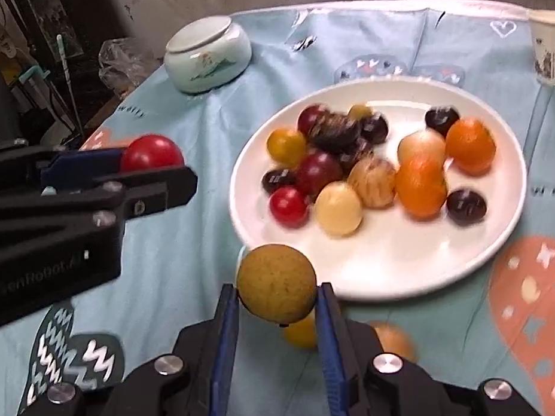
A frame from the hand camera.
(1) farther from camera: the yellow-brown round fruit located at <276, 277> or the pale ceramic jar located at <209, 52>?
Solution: It's the pale ceramic jar.
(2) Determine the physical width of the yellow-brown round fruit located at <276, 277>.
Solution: Around 0.026 m across.
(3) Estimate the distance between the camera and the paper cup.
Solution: It's roughly 0.289 m from the lens.
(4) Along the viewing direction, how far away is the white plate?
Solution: Approximately 0.262 m.
